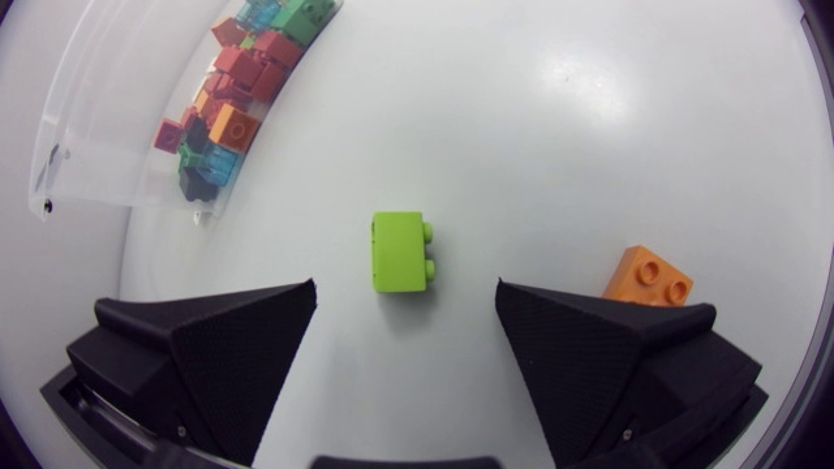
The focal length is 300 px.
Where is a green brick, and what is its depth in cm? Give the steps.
Pixel: (399, 252)
Edge pixels: (402, 211), (402, 293)
Apparent size = 293 − 211 = 82 px
Physical size ≈ 3.2 cm
Depth = focal length × physical size ÷ apparent size = 300 × 3.2 ÷ 82 = 11.7 cm
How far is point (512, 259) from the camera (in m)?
0.12
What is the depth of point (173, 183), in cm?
17.4
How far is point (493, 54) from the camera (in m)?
0.14
